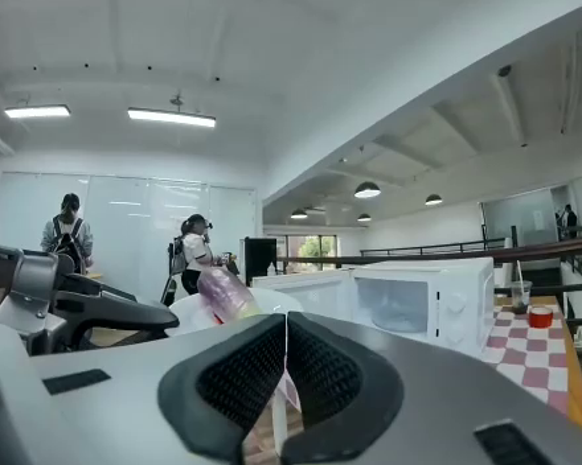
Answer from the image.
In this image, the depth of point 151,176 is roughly 313 cm.
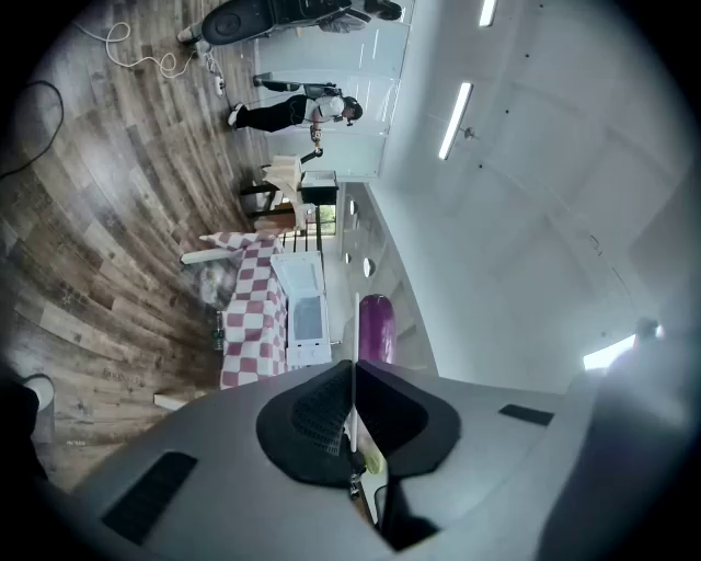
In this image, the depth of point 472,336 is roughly 186 cm.
